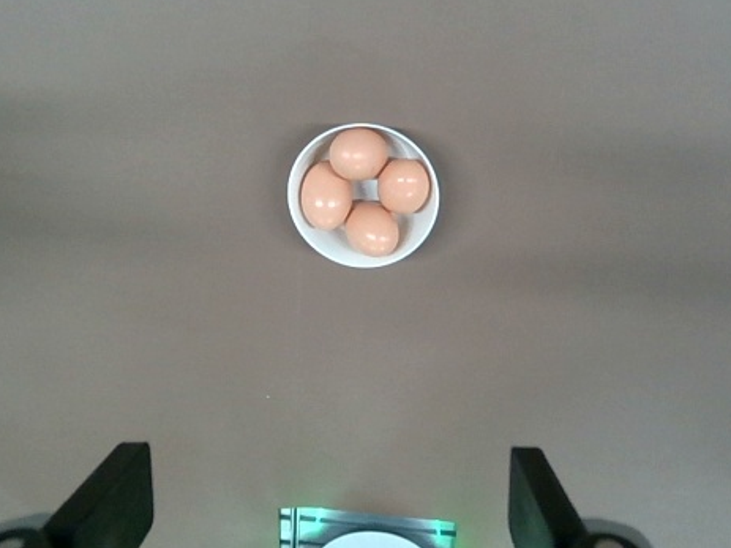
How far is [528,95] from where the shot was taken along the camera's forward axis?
47.5 centimetres

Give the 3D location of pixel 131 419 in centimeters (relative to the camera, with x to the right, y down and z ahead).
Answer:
(-24.6, 15.2, 65.4)

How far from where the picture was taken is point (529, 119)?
48.3 centimetres

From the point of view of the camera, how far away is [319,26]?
0.466 meters

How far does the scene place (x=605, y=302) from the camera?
1.796 feet

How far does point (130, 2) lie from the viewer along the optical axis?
471mm

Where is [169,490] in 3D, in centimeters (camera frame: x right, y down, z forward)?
(-21.7, 23.9, 69.3)

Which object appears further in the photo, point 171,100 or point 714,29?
point 171,100

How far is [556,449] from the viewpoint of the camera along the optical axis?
62.3 cm

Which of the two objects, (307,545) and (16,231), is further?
(307,545)

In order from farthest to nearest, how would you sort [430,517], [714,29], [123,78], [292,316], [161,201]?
[430,517] → [292,316] → [161,201] → [123,78] → [714,29]

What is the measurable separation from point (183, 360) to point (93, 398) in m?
0.115

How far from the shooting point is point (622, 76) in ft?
1.516

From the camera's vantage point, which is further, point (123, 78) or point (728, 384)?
point (728, 384)

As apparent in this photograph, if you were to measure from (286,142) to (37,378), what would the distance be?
374 millimetres

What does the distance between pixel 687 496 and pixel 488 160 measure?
42.1 cm

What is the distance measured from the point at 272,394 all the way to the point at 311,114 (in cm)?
28.6

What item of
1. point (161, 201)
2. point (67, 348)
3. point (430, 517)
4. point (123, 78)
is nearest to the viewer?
point (123, 78)

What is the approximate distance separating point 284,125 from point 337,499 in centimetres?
41.0

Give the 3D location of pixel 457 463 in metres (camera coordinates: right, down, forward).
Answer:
(0.095, 0.195, 0.642)

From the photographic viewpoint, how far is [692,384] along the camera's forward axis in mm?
576

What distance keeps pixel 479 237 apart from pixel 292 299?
18.1 cm

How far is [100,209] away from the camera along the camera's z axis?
1.812 feet
